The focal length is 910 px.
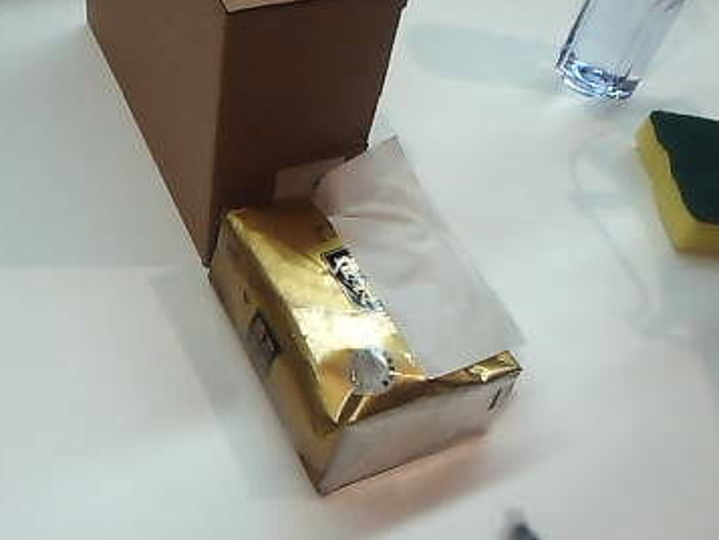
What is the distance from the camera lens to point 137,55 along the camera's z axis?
517 millimetres

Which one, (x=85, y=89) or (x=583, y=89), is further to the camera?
(x=583, y=89)

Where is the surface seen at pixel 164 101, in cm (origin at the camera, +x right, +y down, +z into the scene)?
(-10.8, -9.3, 49.2)

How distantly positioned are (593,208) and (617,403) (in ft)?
0.481

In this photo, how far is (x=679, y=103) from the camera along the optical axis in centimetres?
69.9

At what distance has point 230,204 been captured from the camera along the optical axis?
0.473 metres

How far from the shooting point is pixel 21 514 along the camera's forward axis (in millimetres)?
399

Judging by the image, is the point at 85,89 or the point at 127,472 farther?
the point at 85,89

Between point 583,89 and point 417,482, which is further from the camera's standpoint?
point 583,89

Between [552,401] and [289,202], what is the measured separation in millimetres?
174

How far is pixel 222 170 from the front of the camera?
44.8cm

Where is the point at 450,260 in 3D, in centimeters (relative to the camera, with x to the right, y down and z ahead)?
(4.6, -0.5, 46.9)

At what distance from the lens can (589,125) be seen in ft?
2.158

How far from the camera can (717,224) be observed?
576mm

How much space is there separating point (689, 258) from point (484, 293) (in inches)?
7.45

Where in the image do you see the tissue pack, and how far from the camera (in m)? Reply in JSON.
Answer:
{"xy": [359, 341], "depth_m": 0.418}

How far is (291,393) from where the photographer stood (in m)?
0.429

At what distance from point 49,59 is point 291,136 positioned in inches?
9.06
